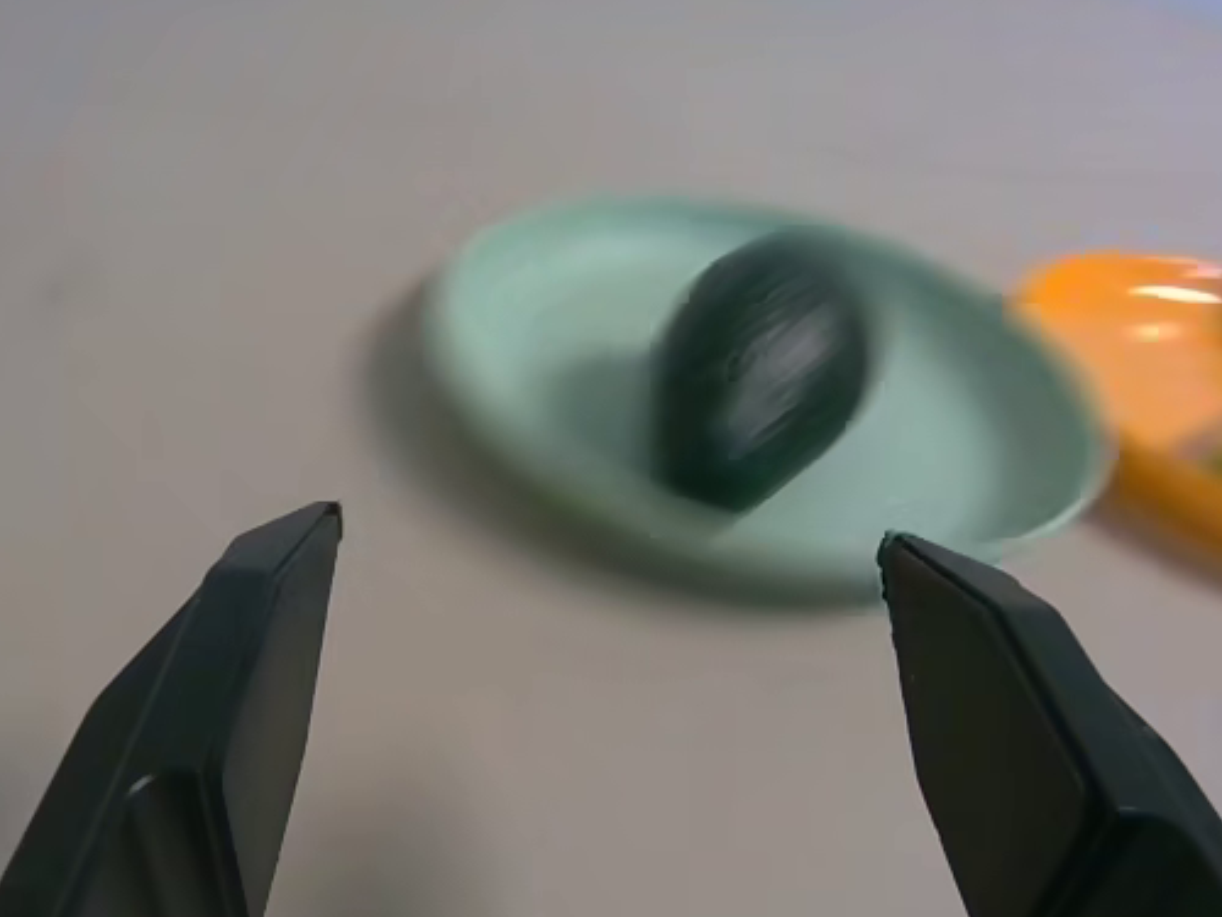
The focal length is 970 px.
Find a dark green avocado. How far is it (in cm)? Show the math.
Position in the image: (763, 353)
Endpoints: (686, 495), (829, 256)
Apparent span = √((829 - 686)² + (495 - 256)²) = 279 px
Actual span ≈ 7.1 cm
Depth = focal length · actual span / apparent span = 970 · 7.1 / 279 = 24.7 cm
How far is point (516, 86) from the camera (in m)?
0.440
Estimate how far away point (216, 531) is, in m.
0.229
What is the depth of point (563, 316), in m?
0.302
